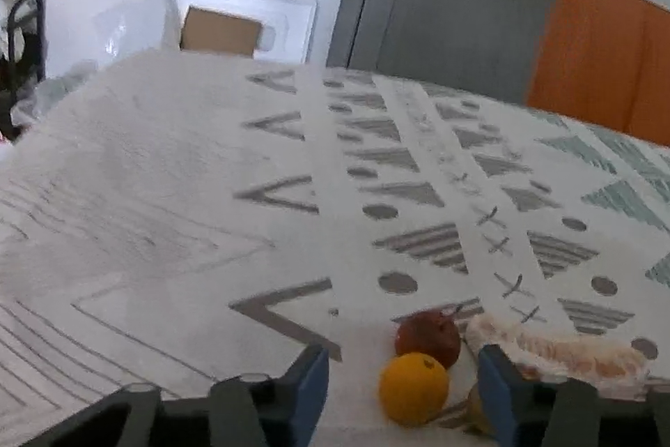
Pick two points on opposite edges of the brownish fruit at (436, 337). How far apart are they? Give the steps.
Physical span ≈ 2.5 cm
Opposite edges: (398, 327), (460, 344)
Span in the image = √((460 − 398)² + (344 − 327)²) = 64 px
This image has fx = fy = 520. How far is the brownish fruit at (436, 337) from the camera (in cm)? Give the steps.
Depth = focal length × physical span ÷ span in the image = 520 × 2.5 ÷ 64 = 20.3 cm
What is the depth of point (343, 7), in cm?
152.1
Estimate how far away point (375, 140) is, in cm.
35.0
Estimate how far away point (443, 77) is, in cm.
171.8
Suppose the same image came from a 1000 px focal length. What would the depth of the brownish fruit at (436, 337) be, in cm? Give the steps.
Depth = focal length × physical span ÷ span in the image = 1000 × 2.5 ÷ 64 = 39.1 cm
